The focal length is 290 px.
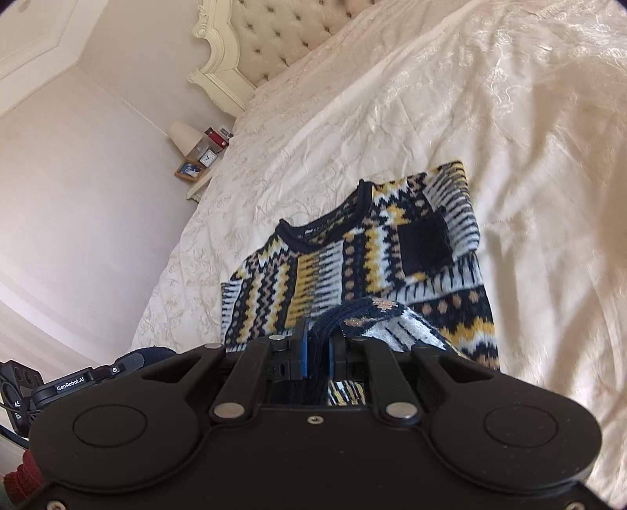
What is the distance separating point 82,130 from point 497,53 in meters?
2.198

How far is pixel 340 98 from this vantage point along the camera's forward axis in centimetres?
74.3

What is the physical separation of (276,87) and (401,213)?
4.327 feet

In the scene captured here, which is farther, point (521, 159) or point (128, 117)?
point (128, 117)

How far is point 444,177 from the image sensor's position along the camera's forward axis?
1.092ft

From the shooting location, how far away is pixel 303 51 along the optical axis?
4.620 feet

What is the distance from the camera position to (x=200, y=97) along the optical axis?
1707mm

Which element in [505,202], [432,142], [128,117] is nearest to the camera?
[505,202]

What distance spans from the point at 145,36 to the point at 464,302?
2.268 metres

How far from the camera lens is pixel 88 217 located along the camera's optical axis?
4.256ft

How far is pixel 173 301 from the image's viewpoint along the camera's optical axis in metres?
0.702

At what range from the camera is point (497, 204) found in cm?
28.2

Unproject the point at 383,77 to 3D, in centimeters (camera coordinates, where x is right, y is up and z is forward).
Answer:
(18.1, 49.6, 68.1)

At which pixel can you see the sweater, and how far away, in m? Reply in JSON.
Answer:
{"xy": [352, 259], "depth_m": 0.378}

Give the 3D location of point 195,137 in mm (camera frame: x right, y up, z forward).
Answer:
(-869, 862, 1830)

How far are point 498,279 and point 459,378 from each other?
0.219 meters

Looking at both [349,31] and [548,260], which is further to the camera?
[349,31]

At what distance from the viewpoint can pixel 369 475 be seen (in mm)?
39
